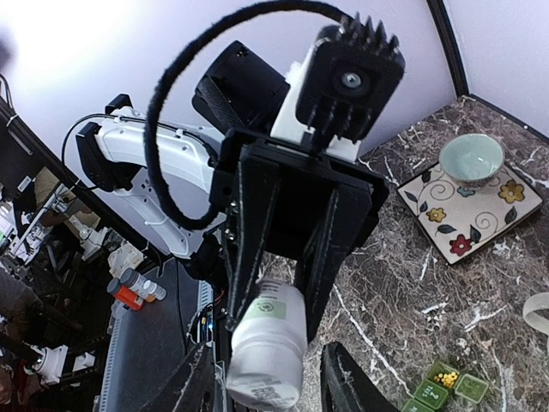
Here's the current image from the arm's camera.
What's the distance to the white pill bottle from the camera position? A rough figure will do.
9 cm
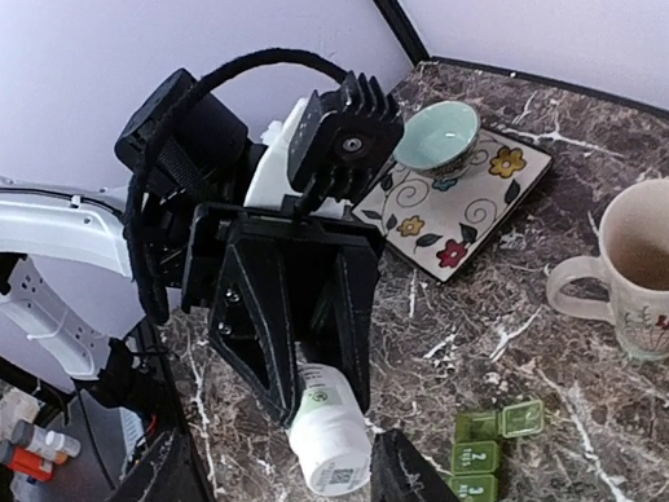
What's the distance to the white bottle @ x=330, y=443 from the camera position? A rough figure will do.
14 cm
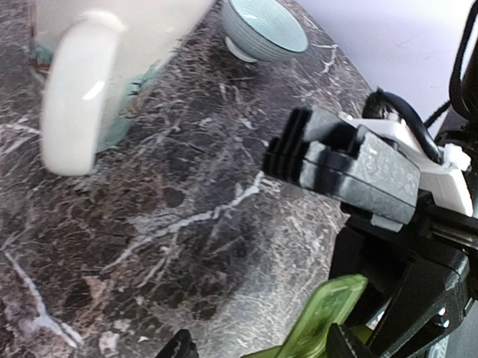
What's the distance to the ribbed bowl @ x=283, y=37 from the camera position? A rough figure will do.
32 cm
